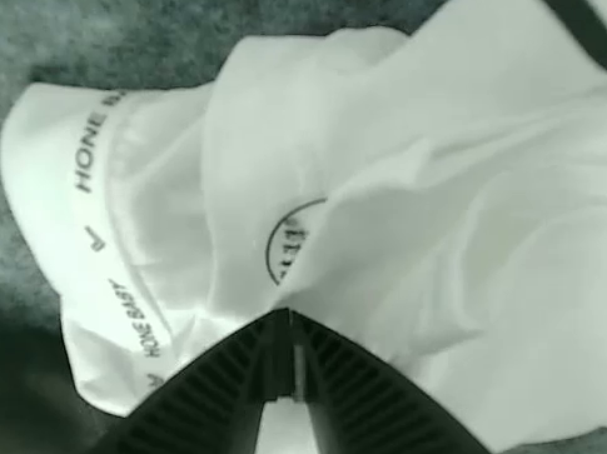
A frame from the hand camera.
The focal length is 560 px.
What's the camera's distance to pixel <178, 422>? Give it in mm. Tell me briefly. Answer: Along the camera's viewing axis, pixel <178, 422> is 94 mm out.
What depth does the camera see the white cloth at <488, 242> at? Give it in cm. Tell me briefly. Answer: The camera is separated from the white cloth at <488, 242> by 11.5 cm.
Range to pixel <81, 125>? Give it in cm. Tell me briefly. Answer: The camera is separated from pixel <81, 125> by 10.4 cm.
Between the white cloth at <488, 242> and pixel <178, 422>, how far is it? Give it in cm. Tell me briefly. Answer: Going straight from pixel <178, 422> to the white cloth at <488, 242> covers 6.9 cm.
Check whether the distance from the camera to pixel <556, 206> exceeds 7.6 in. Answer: no
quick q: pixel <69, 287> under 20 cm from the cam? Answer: yes
